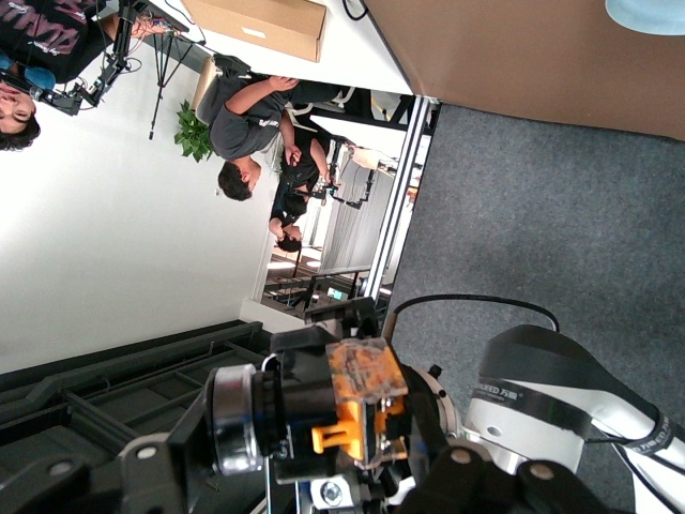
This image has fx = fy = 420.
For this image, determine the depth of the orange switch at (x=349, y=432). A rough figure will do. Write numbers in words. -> thirteen centimetres
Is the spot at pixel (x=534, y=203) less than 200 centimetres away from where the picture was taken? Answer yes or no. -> yes
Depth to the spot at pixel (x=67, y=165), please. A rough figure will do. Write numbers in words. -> three hundred forty-two centimetres
